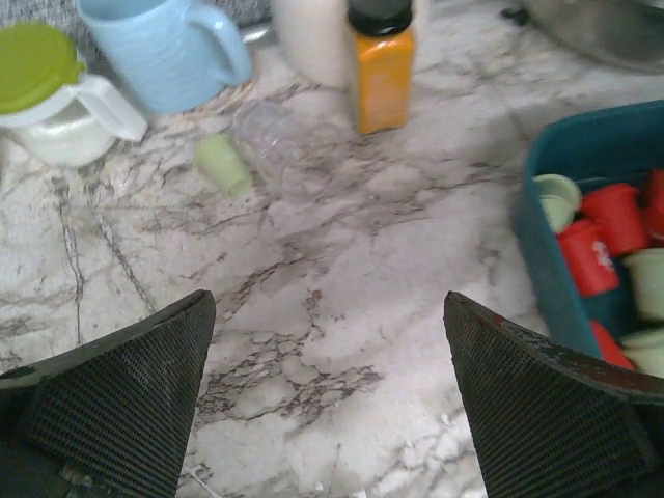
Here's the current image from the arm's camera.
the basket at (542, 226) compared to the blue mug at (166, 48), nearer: the basket
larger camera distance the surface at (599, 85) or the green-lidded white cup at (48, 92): the surface at (599, 85)
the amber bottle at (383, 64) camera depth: 11 inches
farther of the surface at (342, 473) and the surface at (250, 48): the surface at (250, 48)
